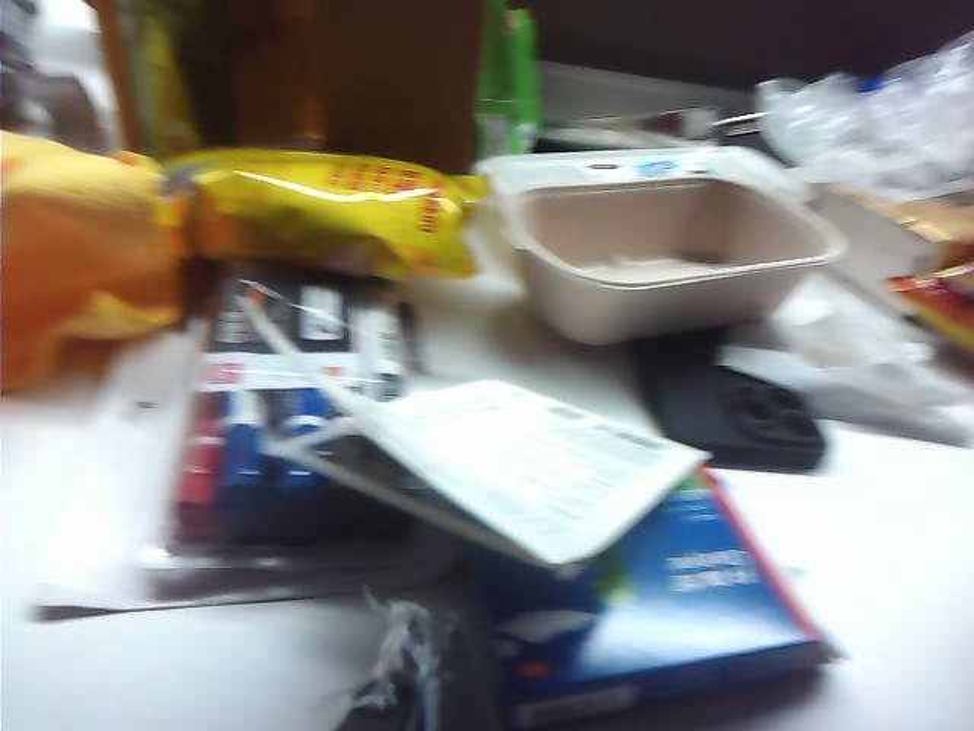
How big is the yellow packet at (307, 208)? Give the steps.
Real size ≈ 13.7 cm
Opposite edges: (168, 193), (460, 226)
Size in the image = sqrt((460 - 168)^2 + (226 - 193)^2) = 294 px
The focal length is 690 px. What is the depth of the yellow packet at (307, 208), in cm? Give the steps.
Depth = focal length * real size / size in the image = 690 * 13.7 / 294 = 32.2 cm
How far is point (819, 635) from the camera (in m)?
0.215
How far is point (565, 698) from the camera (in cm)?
19.7
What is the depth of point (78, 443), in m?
0.277
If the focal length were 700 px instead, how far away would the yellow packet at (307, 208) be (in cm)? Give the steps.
Depth = focal length * real size / size in the image = 700 * 13.7 / 294 = 32.6 cm
